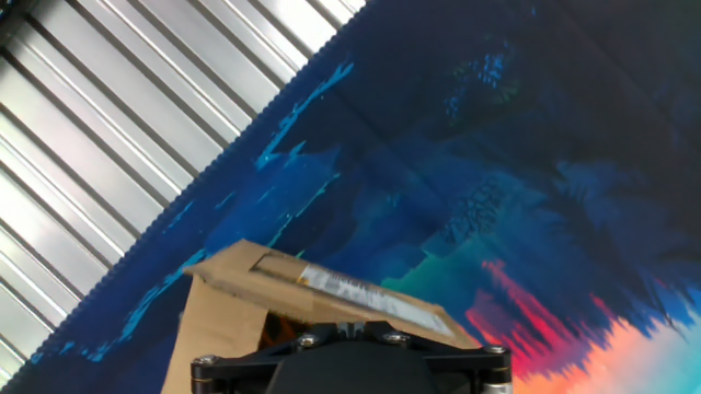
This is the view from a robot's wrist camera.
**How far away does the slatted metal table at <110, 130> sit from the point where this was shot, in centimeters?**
Estimated at 47.5cm.

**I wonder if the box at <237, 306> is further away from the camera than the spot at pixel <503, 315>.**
No.

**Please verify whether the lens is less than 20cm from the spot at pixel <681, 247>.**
No.

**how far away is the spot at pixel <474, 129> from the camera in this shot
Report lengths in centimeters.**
Looks like 49.3cm.

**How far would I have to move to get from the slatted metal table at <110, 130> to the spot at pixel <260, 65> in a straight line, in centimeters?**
I'd say 15.6cm.

